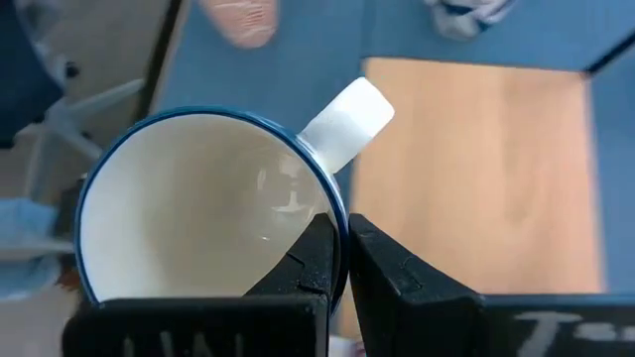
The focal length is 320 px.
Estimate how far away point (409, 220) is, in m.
0.26
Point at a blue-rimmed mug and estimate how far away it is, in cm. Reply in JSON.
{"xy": [210, 186], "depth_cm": 12.6}
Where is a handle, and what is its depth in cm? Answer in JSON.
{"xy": [355, 115], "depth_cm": 13.4}
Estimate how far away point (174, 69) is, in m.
0.36
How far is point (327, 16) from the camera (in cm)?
36.4
